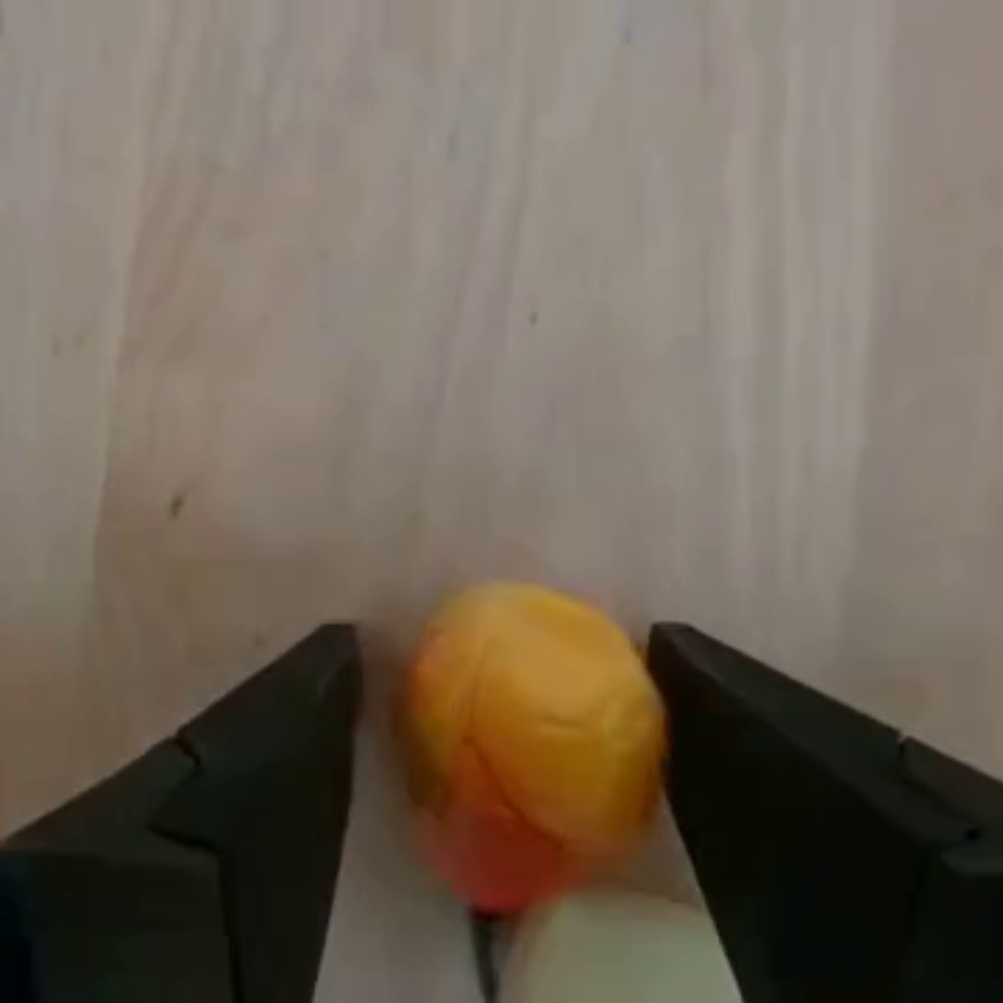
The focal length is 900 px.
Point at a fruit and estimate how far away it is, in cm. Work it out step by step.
Pixel: (533, 728)
Endpoints: (486, 587), (576, 880)
Span in pixels = sqrt((576 - 486)^2 + (880 - 587)^2) = 307 px
Physical span ≈ 3.0 cm
Depth = focal length * physical span / span in pixels = 900 * 3.0 / 307 = 8.8 cm
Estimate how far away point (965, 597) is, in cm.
11.2
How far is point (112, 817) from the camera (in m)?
0.061
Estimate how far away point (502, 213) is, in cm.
11.1
